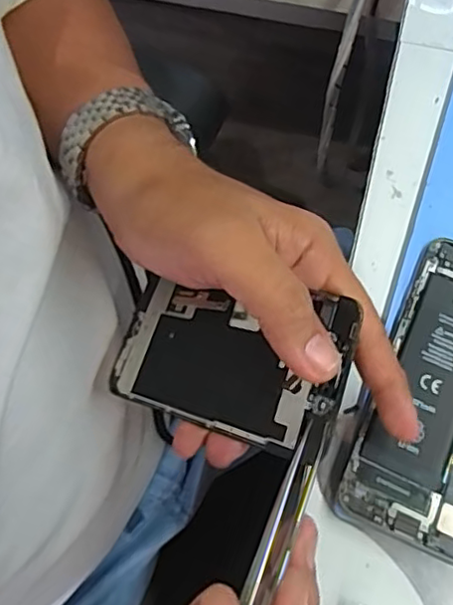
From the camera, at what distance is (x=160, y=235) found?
0.233 meters

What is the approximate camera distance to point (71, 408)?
0.344m

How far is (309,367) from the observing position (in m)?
0.225

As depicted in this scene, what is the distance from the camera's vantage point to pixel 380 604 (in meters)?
0.287

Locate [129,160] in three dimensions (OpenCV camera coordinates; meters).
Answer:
(-0.041, -0.063, 0.265)

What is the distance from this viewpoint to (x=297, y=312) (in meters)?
0.220

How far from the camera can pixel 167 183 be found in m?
0.245

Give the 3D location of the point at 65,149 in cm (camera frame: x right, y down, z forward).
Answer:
(-7.6, -7.6, 29.8)

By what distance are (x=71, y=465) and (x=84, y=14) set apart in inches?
9.46

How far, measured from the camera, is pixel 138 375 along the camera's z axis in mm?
311

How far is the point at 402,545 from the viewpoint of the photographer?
28.9cm

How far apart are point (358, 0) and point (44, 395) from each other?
1.098 ft

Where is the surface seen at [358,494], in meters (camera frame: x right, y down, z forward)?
(0.061, 0.082, 0.286)

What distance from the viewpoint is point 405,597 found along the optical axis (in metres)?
0.285
